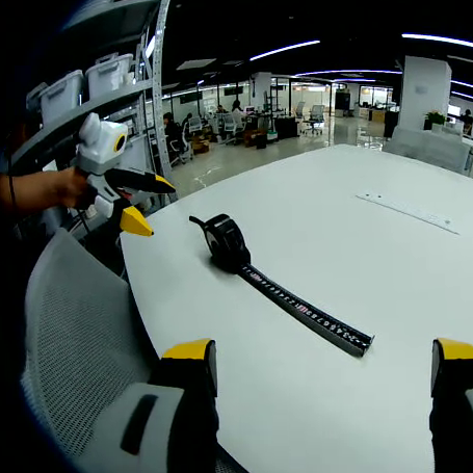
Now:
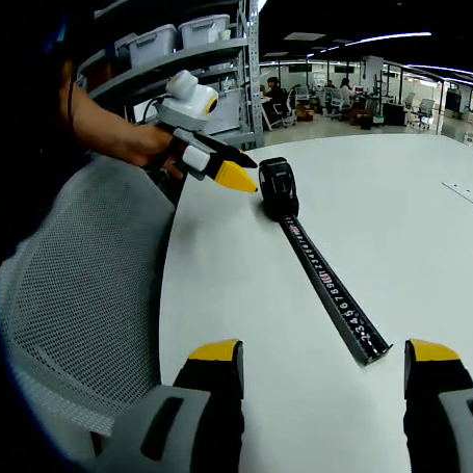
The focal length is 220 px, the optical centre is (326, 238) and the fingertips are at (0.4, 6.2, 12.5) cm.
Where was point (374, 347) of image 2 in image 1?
[362, 342]
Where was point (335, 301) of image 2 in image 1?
[319, 323]
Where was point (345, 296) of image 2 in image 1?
[324, 316]
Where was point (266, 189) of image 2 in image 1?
[218, 247]
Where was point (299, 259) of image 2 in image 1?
[273, 300]
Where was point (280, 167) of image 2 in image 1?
[227, 225]
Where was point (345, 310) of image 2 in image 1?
[329, 326]
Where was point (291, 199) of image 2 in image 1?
[243, 250]
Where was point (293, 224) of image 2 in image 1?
[252, 271]
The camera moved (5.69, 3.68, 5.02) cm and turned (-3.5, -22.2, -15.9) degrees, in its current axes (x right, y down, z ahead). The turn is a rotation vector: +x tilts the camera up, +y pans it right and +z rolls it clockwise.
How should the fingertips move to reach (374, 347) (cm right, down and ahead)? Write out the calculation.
Same point in image 1: (362, 342)
Lens distortion: too large to triangulate
Depth by eye ≈ 17.0 cm
Right of the camera ≈ 4.2 cm
Down from the camera ≈ 9.4 cm
From the fingertips = (right, down, depth) - fingertips = (4.2, 9.4, 17.0) - (0.4, 6.2, 12.5) = (3.8, 3.2, 4.5) cm
Between the fingers? no
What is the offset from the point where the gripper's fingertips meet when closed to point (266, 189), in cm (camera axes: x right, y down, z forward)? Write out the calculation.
Same point in image 1: (218, 247)
Lens distortion: too large to triangulate
Depth by eye ≈ 31.9 cm
Right of the camera ≈ -9.1 cm
Down from the camera ≈ -7.5 cm
From the fingertips = (right, down, depth) - fingertips = (-9.1, -7.5, 31.9) - (0.4, 6.2, 12.5) = (-9.5, -13.7, 19.4) cm
Between the fingers? no
